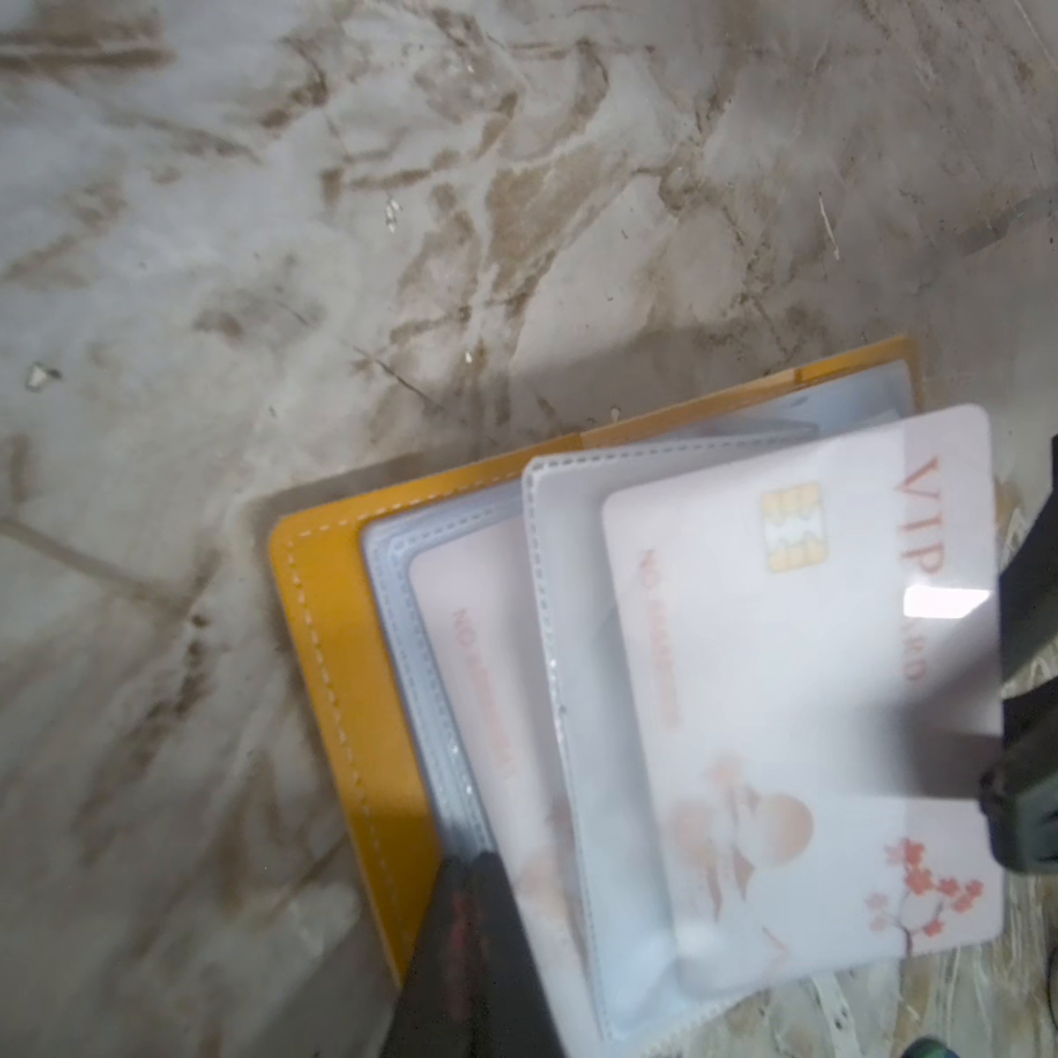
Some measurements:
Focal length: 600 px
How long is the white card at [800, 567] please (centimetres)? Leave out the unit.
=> 7.8
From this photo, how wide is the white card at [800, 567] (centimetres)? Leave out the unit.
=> 5.4
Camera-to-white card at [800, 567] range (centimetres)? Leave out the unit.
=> 8.5
